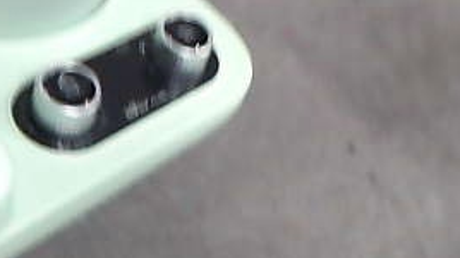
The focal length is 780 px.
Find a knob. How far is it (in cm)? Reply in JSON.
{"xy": [66, 90], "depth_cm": 38.6}
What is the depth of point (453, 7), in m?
0.68
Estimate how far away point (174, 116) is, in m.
0.42
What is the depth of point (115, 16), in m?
0.46
